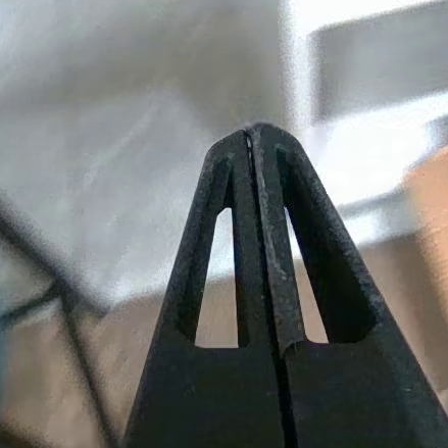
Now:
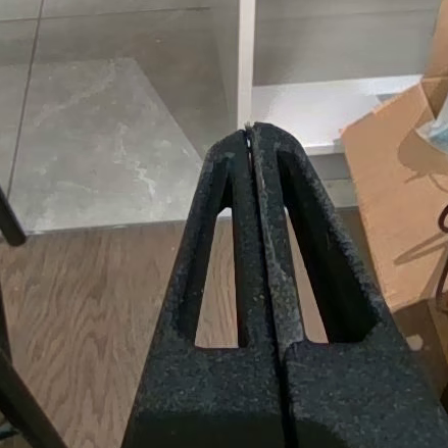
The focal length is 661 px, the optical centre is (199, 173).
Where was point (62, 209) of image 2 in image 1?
[136, 271]
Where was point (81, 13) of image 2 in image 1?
[107, 37]
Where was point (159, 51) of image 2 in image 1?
[196, 72]
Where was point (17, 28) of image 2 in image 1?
[47, 64]
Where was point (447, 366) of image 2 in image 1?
out of view
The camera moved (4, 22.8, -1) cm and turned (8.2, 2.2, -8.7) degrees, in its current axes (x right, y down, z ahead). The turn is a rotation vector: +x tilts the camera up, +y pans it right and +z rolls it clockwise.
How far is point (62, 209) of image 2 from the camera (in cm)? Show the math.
Same point in image 1: (136, 271)
Lens distortion: small
Without the rotation = (136, 271) rotated by (-8.2, -2.2, 8.7) degrees = (86, 358)
Parallax in y = 358 - 209 = 149 px
Pixels from centre = 358 - 173 = 185 px
Depth = (focal length × move down - pixels from centre × move ahead) / parallax = (661 × 22.8 - 185 × (-1)) / 149 = (15070.8 - (-185)) / 149 = 15255.8 / 149 = 102.4 cm
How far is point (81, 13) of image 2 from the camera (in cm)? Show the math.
Same point in image 1: (107, 37)
Lens distortion: small
Without the rotation = (107, 37) rotated by (-8.2, -2.2, 8.7) degrees = (97, 119)
Parallax in y = 119 - 13 = 106 px
Pixels from centre = 119 - 173 = -54 px
Depth = (focal length × move down - pixels from centre × move ahead) / parallax = (661 × 22.8 - (-54) × (-1)) / 106 = (15070.8 - 54) / 106 = 15016.8 / 106 = 141.7 cm
